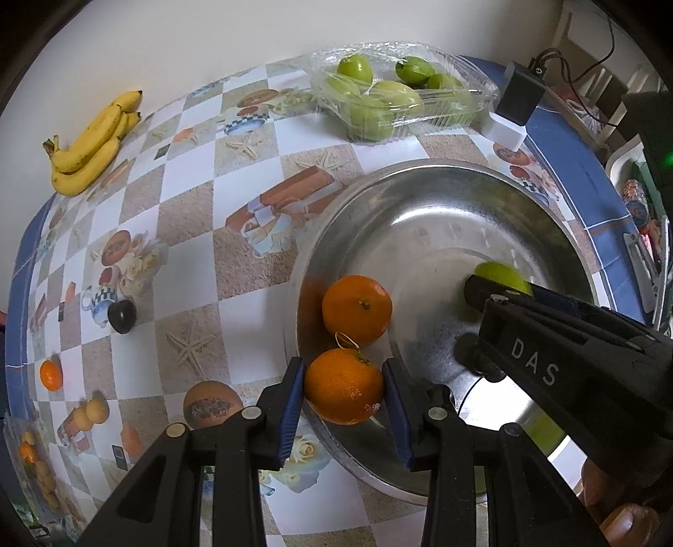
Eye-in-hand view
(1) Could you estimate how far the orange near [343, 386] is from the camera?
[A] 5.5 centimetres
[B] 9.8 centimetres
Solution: [B] 9.8 centimetres
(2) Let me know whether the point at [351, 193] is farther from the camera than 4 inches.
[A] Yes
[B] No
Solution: [A] Yes
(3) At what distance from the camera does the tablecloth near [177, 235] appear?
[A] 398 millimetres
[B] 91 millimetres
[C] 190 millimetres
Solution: [C] 190 millimetres
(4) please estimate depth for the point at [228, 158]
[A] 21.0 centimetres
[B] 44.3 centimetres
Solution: [A] 21.0 centimetres
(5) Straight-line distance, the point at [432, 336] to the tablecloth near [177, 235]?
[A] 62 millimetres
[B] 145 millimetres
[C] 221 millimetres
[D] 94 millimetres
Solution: [C] 221 millimetres
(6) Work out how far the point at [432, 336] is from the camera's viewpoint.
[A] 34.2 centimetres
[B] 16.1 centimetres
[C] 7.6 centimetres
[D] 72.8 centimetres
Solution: [B] 16.1 centimetres
